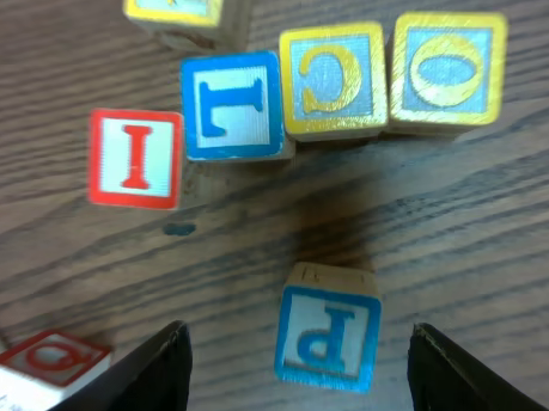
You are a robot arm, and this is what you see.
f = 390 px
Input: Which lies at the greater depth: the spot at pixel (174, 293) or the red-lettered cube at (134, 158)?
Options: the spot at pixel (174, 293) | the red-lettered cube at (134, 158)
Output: the spot at pixel (174, 293)
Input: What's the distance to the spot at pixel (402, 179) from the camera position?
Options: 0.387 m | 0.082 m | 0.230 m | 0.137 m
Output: 0.137 m
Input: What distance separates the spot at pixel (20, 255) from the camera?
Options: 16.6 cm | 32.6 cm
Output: 16.6 cm
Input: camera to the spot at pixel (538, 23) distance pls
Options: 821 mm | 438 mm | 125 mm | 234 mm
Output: 125 mm
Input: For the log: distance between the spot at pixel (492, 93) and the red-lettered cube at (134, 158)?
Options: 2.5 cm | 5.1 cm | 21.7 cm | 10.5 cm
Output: 10.5 cm
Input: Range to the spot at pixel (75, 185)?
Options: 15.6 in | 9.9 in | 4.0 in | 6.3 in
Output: 6.3 in
